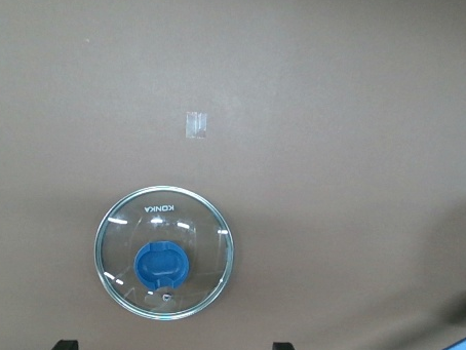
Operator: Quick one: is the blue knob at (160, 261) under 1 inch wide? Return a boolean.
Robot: False
